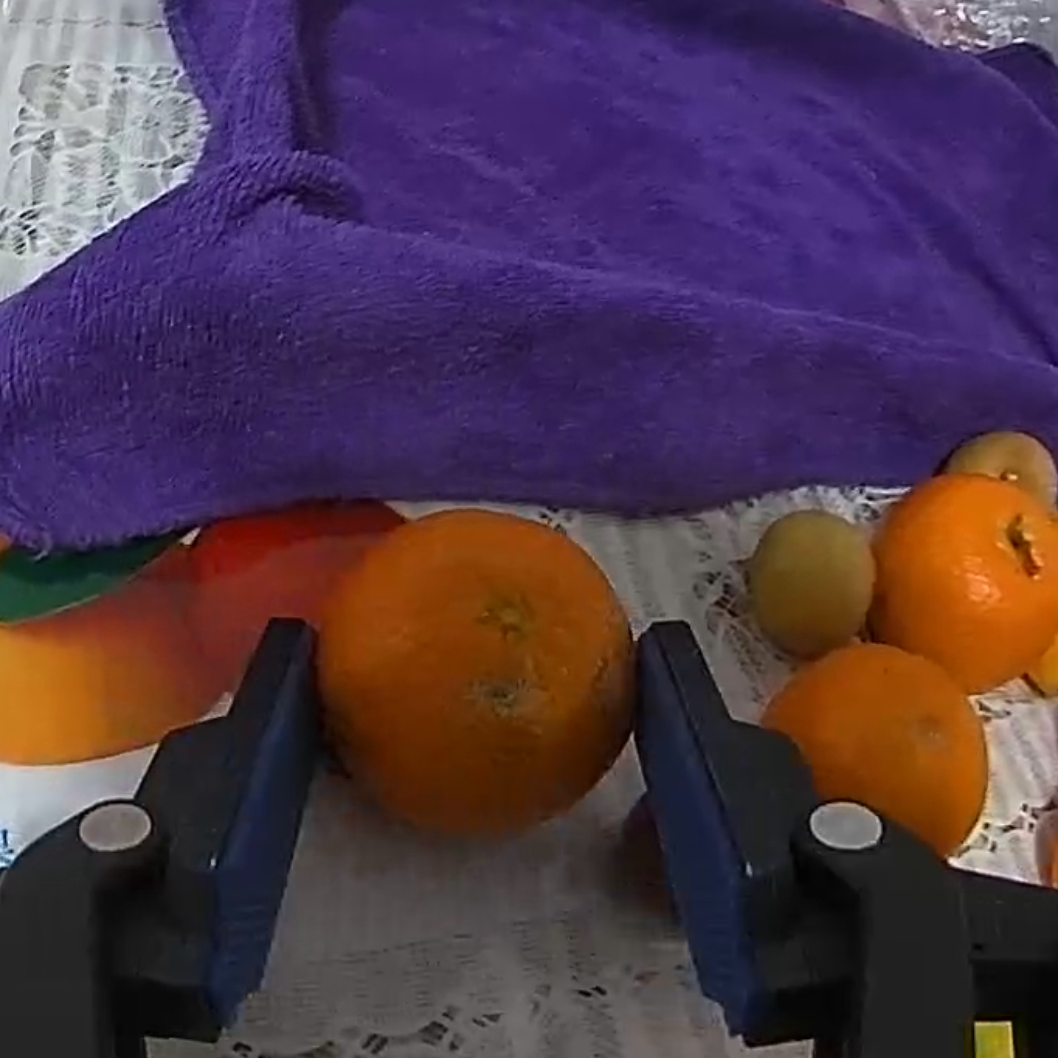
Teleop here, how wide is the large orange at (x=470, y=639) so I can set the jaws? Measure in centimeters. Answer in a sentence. The true width of the large orange at (x=470, y=639) is 3.7 centimeters.
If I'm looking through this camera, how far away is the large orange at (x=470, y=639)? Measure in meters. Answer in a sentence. In this image, the depth of the large orange at (x=470, y=639) is roughly 0.105 meters.
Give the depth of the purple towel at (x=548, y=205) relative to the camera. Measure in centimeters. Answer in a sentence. The distance between the lens and the purple towel at (x=548, y=205) is 22.5 centimeters.
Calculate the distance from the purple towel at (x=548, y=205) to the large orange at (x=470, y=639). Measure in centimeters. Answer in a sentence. A straight line from the purple towel at (x=548, y=205) to the large orange at (x=470, y=639) would be 14.3 centimeters long.
